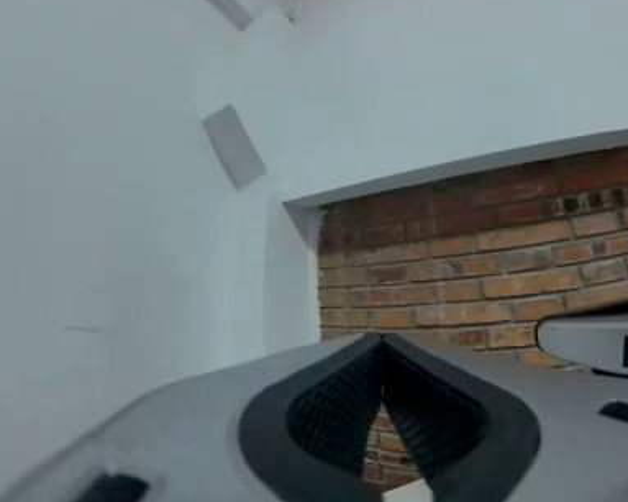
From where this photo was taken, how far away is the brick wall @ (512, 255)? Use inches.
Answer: 18.0 inches
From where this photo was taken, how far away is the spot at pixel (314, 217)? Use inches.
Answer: 32.2 inches
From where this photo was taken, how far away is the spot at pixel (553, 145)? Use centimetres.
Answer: 31.8 centimetres
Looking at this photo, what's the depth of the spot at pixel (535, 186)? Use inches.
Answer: 16.8 inches
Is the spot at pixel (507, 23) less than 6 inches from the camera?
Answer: Nope
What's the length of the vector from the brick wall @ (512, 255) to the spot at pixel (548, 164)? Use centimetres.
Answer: 25.6 centimetres
